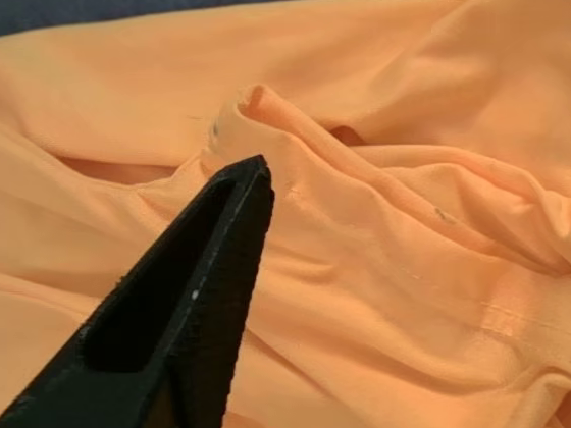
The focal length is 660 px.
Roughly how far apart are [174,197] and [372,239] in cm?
7.9

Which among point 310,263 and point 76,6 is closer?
point 310,263

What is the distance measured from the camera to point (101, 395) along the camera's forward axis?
7.7 centimetres

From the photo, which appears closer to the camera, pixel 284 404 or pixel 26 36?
pixel 284 404

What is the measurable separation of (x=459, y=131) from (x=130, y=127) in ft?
0.43

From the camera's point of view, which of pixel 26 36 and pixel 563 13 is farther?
pixel 26 36

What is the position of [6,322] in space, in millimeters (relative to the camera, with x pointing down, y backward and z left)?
(45, -308, 113)

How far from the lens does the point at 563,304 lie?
0.579 ft

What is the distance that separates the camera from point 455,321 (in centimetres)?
19.3

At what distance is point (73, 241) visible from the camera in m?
0.29

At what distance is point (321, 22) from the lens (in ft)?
0.78

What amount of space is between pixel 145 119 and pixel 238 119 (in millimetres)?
62

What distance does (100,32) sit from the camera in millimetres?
288

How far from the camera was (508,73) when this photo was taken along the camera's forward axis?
198 mm

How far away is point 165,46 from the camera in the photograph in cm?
27.1

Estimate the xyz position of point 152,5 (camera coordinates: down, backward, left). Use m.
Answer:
(-0.085, -0.286, 0.052)

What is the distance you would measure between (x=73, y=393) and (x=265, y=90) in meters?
0.16

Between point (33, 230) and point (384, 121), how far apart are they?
0.17 metres

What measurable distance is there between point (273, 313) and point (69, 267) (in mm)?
113

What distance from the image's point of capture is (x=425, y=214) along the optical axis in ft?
0.65

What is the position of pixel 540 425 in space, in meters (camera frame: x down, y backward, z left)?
(0.056, -0.166, -0.067)
